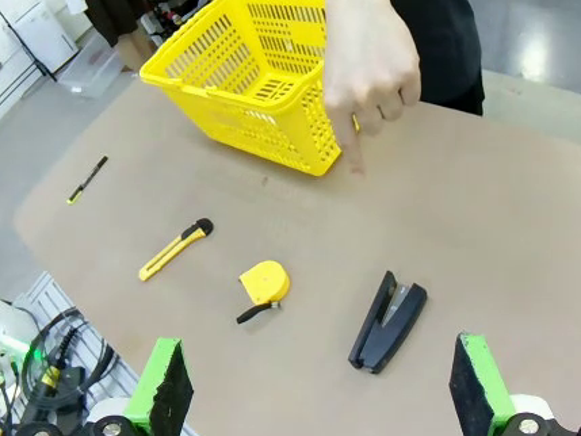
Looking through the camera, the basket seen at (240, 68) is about 91.3 centimeters away.
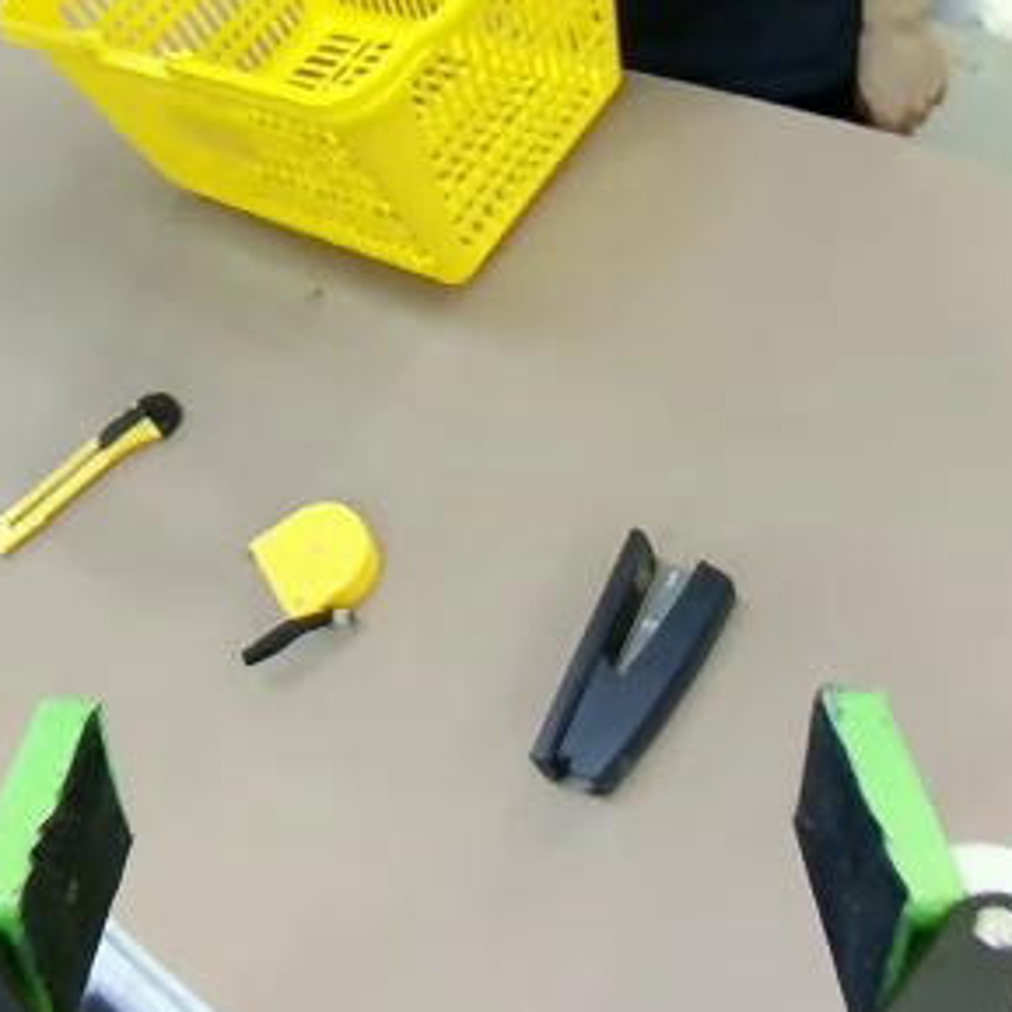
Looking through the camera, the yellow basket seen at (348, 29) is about 94.2 centimeters away.
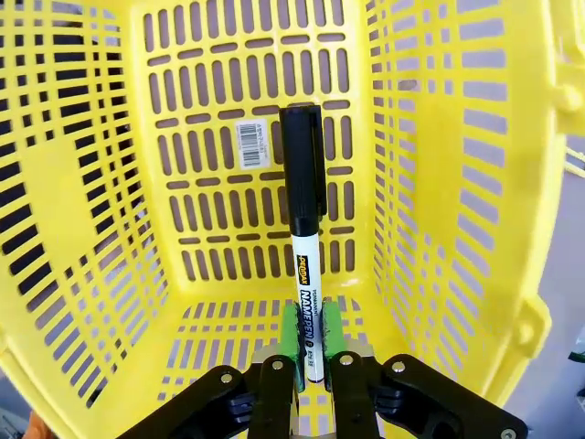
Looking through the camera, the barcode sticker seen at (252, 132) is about 25.5 centimeters away.
